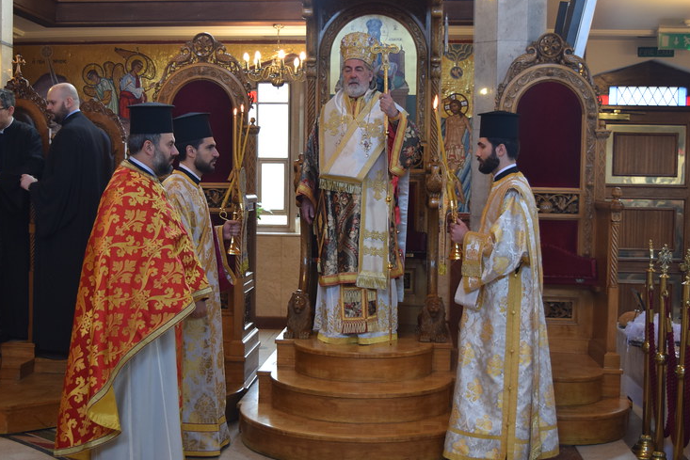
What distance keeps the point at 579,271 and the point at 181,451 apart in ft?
10.8

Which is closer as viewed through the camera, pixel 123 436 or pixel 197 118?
pixel 123 436

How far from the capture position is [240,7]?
33.9 feet

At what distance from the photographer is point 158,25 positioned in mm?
10542

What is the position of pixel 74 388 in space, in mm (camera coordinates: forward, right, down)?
(4170, -1234, 722)

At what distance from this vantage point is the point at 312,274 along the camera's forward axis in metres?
6.43

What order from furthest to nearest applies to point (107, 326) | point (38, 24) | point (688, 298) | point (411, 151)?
point (38, 24) > point (411, 151) > point (688, 298) > point (107, 326)

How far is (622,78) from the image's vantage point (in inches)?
466

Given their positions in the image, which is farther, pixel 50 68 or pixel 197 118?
pixel 50 68

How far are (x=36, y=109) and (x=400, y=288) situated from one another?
3.11 metres

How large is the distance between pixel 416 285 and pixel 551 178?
4.51 feet

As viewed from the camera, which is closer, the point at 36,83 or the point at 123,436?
the point at 123,436

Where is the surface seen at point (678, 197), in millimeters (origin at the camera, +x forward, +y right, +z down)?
(11870, 4223, -418)

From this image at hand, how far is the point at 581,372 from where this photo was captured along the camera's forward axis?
6040 mm

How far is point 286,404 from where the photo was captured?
5602 mm

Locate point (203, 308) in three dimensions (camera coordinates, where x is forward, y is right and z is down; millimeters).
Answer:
(4582, -705, 390)

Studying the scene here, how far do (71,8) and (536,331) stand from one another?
7.46 m

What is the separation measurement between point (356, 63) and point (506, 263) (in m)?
1.66

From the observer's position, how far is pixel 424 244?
658cm

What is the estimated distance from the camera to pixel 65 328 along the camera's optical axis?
21.0 feet

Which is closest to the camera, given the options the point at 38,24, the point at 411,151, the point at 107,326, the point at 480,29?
the point at 107,326

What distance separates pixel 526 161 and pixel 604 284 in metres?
1.24

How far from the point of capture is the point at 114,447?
13.9ft
